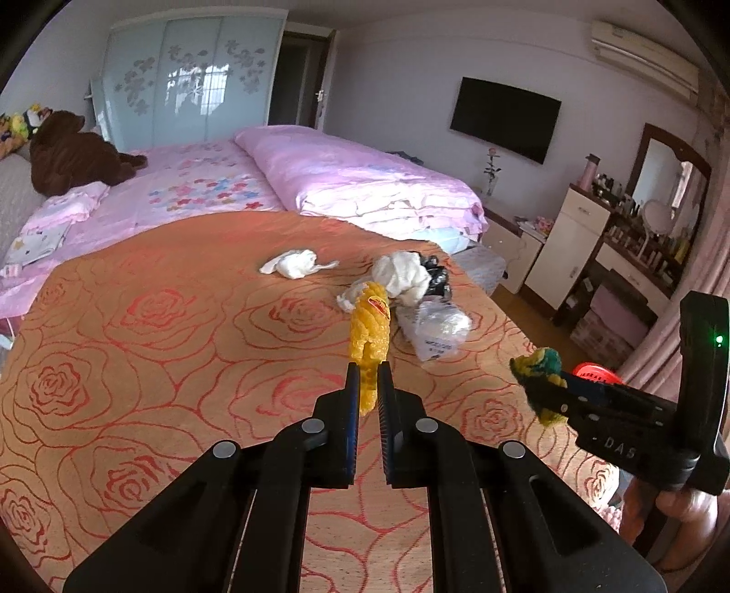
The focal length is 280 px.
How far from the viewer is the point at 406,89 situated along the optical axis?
2290mm

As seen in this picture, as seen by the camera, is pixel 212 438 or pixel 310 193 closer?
pixel 212 438

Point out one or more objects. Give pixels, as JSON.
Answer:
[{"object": "yellow foam net", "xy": [369, 332]}]

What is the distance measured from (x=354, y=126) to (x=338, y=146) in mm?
2468

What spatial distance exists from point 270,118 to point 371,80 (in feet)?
4.535

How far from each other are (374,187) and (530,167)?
1.557 metres

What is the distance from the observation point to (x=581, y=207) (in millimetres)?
1113

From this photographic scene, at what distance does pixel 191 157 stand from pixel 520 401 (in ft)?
5.985

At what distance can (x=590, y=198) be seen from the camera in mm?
1062

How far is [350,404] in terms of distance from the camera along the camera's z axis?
0.288 feet

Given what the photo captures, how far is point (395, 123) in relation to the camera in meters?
2.590

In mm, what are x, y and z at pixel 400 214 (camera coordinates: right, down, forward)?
(111, -285, 864)

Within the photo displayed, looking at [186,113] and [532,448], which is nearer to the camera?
[532,448]

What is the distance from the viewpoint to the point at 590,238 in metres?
1.124

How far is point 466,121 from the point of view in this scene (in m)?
1.871

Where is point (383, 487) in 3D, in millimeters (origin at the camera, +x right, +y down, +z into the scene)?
(12, 116, 150)

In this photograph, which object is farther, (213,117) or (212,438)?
(213,117)

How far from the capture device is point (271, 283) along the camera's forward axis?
0.929ft
